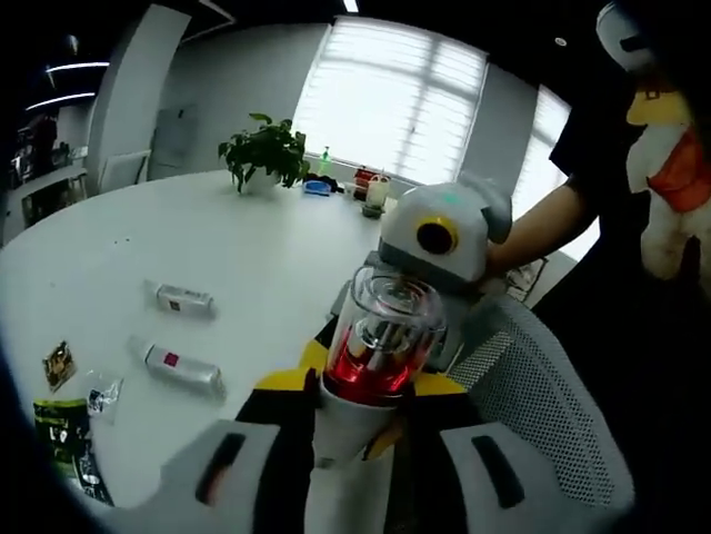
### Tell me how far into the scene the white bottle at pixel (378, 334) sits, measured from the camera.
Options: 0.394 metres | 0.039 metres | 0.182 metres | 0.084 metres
0.084 metres

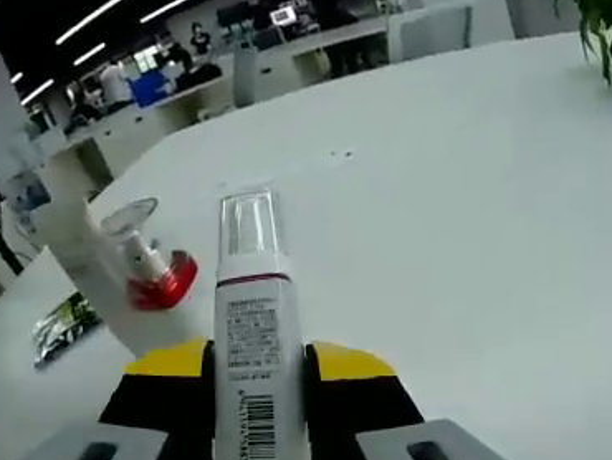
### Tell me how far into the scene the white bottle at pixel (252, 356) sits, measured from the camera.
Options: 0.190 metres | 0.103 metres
0.103 metres

